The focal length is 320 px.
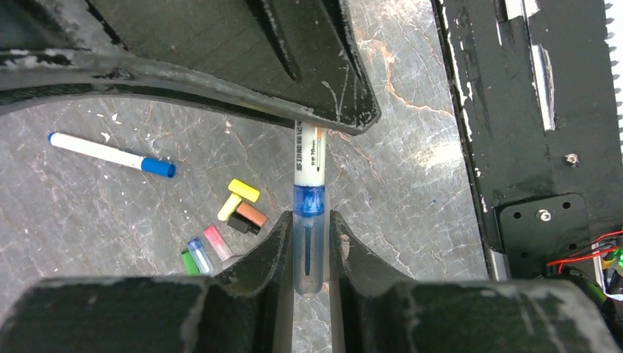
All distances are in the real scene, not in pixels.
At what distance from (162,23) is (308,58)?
0.041 metres

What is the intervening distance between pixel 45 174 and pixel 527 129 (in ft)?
1.671

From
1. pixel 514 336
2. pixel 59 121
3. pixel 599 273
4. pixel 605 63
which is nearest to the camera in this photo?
pixel 514 336

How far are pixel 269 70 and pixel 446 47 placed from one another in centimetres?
23.6

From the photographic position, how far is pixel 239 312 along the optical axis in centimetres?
4.5

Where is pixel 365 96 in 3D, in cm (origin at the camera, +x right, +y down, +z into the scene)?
(1.7, -2.8, 10.9)

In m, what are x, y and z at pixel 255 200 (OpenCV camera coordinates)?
(-0.062, 0.023, 0.325)

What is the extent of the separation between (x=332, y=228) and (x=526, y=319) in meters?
0.087

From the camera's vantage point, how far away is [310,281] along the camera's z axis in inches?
4.74

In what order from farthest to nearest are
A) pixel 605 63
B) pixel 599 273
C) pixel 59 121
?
pixel 59 121 → pixel 599 273 → pixel 605 63

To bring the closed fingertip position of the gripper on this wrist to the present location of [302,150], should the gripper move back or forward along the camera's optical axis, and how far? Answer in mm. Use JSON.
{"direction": "back", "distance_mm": 39}

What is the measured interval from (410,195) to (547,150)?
0.400 ft

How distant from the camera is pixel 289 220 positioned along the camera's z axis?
127 mm

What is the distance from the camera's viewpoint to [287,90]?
9.3cm

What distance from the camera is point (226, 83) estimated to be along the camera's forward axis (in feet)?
0.261

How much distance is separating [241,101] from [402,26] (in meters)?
0.236

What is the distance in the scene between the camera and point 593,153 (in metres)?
0.267

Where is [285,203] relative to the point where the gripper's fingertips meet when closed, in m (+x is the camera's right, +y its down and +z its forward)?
(-0.030, 0.008, 0.178)

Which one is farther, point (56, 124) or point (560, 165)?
point (56, 124)

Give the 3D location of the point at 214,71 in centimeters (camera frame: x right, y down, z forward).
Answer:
(-2.5, -2.6, 7.7)

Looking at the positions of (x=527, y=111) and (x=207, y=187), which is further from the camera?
(x=207, y=187)

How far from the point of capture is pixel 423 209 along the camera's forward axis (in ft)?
1.004

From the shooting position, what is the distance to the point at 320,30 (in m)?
0.097

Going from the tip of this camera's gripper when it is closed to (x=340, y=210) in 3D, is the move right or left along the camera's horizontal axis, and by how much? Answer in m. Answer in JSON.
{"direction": "right", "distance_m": 0.026}

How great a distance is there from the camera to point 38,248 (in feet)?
1.295

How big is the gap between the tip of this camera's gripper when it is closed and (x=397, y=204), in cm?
17.9
